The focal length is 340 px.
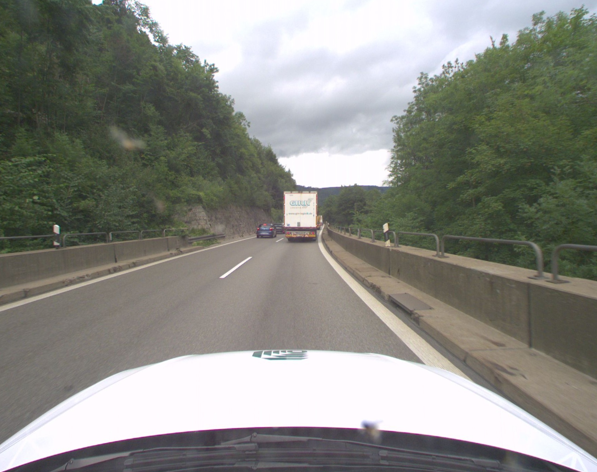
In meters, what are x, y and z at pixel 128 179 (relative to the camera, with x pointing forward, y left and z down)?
(20.71, 11.01, -3.57)

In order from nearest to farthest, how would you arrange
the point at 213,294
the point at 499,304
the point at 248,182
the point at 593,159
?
the point at 499,304
the point at 213,294
the point at 593,159
the point at 248,182

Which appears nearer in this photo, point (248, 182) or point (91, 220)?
point (91, 220)

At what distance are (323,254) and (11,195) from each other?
13386mm

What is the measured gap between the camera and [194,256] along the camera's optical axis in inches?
615

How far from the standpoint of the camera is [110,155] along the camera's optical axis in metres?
21.7

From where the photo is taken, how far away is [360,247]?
1254 centimetres

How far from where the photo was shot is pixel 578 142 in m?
13.3

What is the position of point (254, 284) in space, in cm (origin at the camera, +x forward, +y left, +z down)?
(851, 116, 122)

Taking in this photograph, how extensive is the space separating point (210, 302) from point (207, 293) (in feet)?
2.82

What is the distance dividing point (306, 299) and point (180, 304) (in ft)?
8.16

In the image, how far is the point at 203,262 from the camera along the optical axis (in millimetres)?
13375

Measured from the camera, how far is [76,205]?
1455 centimetres

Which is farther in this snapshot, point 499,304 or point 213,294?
point 213,294

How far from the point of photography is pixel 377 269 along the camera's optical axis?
1002 cm

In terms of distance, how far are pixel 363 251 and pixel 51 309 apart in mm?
9193

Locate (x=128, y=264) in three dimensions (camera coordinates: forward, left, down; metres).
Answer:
(11.54, 6.09, 0.98)

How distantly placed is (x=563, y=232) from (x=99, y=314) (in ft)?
50.0

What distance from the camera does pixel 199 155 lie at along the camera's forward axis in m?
33.2

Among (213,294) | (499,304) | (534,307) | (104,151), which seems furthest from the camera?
(104,151)

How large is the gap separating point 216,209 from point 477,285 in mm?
27239

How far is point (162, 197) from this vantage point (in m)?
23.0
